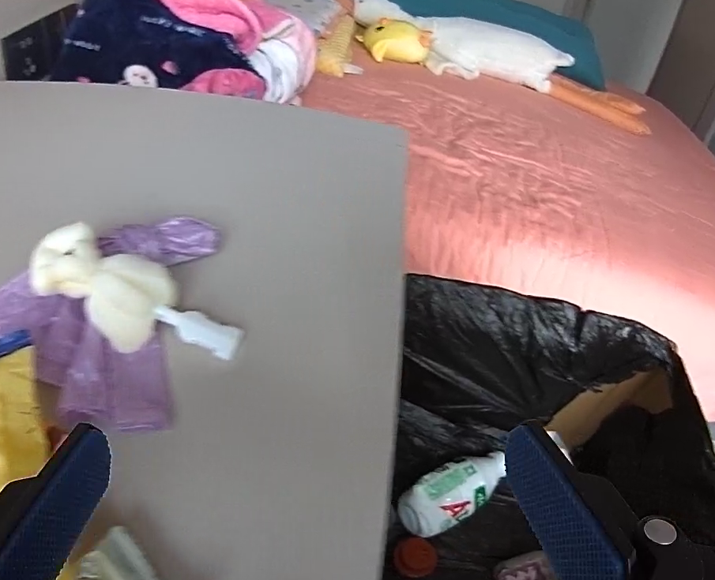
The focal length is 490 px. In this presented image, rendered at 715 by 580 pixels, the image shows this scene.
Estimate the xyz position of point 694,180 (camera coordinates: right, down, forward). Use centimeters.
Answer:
(113.7, -37.0, 132.3)

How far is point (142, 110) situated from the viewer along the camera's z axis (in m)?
0.385

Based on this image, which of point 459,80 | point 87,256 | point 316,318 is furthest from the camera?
point 459,80

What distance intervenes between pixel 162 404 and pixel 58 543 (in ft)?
0.445

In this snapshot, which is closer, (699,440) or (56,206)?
(56,206)

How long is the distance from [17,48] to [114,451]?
22.10 inches

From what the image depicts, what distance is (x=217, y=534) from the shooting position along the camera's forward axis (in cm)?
17.1

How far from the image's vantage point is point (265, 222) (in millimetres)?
306

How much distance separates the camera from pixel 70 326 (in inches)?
8.03

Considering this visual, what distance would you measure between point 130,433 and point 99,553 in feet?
0.210

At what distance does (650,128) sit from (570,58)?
1.439 ft

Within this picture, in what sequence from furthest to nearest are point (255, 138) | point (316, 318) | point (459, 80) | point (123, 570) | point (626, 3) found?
point (626, 3) > point (459, 80) > point (255, 138) > point (316, 318) > point (123, 570)

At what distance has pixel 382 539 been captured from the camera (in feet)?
0.607

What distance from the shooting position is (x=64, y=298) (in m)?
0.211

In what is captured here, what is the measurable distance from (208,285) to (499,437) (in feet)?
1.414

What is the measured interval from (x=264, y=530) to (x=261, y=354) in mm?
89

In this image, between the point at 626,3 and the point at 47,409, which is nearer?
the point at 47,409

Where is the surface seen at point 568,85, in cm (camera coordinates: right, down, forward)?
(76.5, -72.7, 152.1)

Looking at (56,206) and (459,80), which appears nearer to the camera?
(56,206)

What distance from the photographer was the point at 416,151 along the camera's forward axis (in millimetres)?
1002

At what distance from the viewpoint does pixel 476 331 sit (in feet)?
1.484

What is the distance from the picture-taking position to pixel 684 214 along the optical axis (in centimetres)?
112.3

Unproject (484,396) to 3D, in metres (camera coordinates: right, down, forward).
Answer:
(0.140, 0.115, 0.512)
